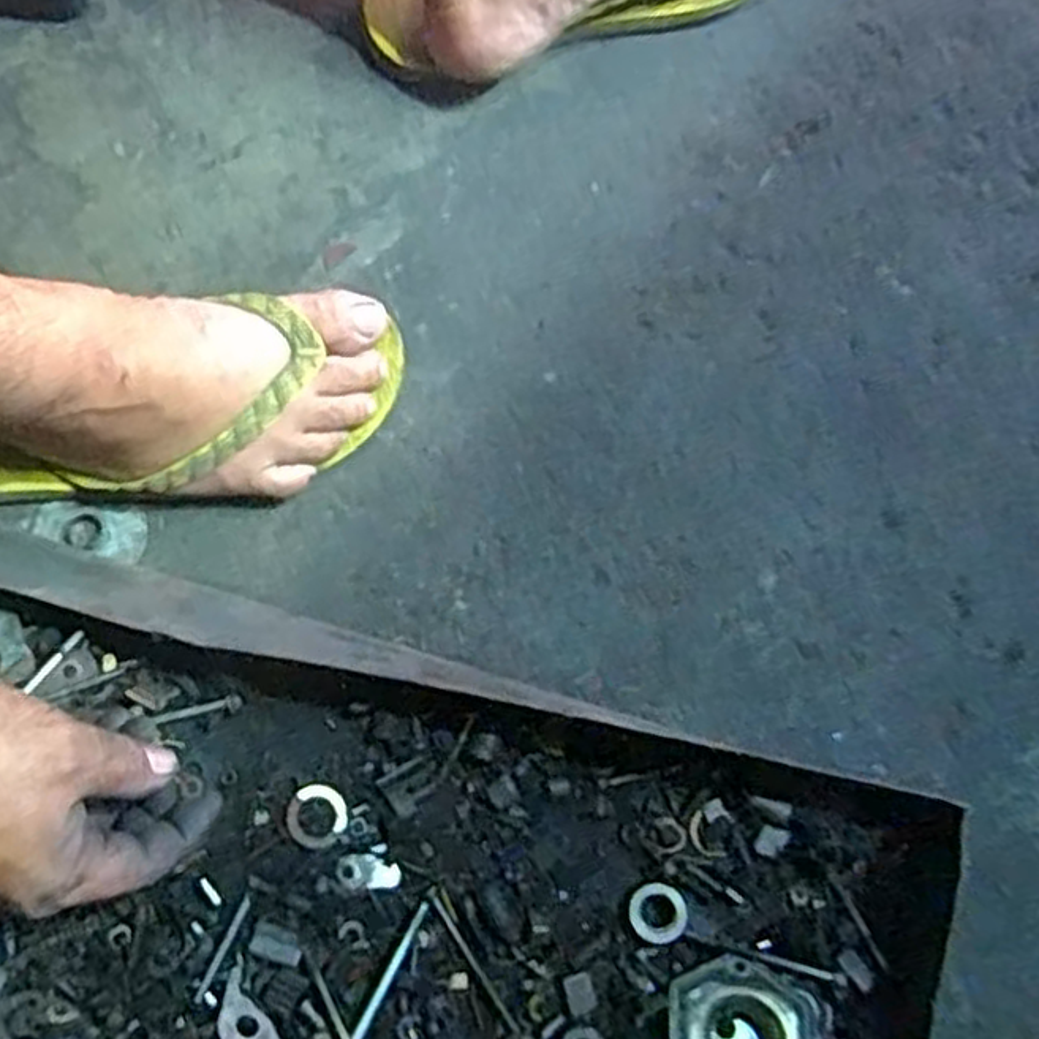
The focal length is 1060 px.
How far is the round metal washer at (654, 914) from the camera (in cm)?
51.4
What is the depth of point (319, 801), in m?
0.53
